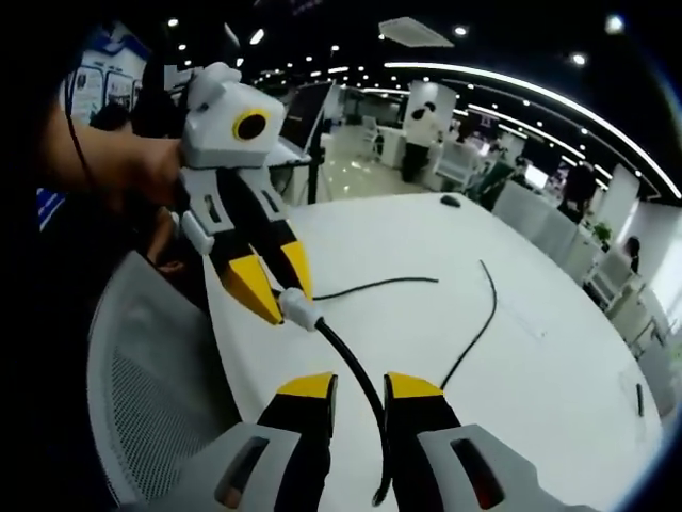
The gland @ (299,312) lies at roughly 132 mm from the camera.
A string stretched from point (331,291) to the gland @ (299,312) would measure 288 mm.
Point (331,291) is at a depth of 420 mm.
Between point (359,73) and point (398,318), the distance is 6636 mm.
